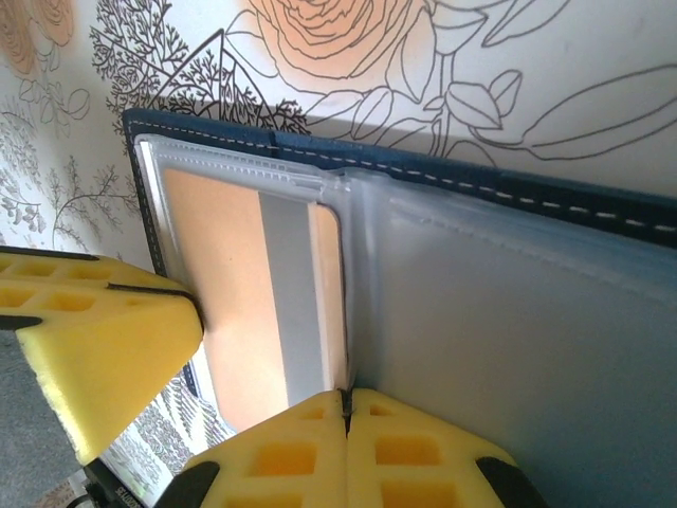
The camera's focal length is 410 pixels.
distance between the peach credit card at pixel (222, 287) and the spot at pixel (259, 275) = 1.7 cm
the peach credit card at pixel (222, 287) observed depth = 10.5 cm
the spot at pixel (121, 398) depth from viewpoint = 9.6 cm
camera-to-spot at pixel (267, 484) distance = 5.8 cm
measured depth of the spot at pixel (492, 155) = 6.0 cm
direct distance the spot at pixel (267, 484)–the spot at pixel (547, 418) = 4.4 cm
